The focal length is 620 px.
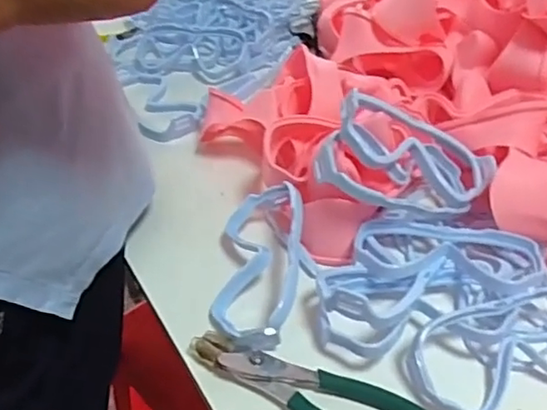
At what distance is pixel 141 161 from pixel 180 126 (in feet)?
0.494

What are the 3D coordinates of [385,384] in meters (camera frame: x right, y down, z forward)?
(0.083, 0.133, 0.456)

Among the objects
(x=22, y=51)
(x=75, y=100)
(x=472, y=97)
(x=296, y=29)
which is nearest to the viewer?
(x=22, y=51)

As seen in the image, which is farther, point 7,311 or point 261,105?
point 261,105

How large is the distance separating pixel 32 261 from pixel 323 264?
24.0 centimetres

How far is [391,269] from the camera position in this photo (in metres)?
0.503

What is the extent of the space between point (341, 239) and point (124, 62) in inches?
18.30

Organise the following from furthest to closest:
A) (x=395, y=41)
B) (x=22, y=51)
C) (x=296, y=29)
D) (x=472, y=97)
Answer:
(x=296, y=29) > (x=395, y=41) > (x=472, y=97) > (x=22, y=51)

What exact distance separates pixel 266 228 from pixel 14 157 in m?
0.236

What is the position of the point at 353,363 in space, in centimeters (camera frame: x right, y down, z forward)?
(6.1, 12.2, 47.2)

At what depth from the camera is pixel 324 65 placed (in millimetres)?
670

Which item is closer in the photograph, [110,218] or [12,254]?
[12,254]

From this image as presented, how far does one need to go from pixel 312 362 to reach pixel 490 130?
285mm

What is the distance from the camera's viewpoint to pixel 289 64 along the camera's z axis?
2.397 ft

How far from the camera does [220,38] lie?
0.837 m

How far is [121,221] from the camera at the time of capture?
539 mm

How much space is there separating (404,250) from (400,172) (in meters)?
0.071

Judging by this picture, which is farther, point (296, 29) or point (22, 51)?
point (296, 29)

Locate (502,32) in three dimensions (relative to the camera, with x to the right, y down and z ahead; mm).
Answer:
(232, -175, 637)

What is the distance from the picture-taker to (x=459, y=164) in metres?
0.581

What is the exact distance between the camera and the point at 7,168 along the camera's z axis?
1.437 feet

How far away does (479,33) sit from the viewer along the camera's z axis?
0.637m

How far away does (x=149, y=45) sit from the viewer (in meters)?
0.856
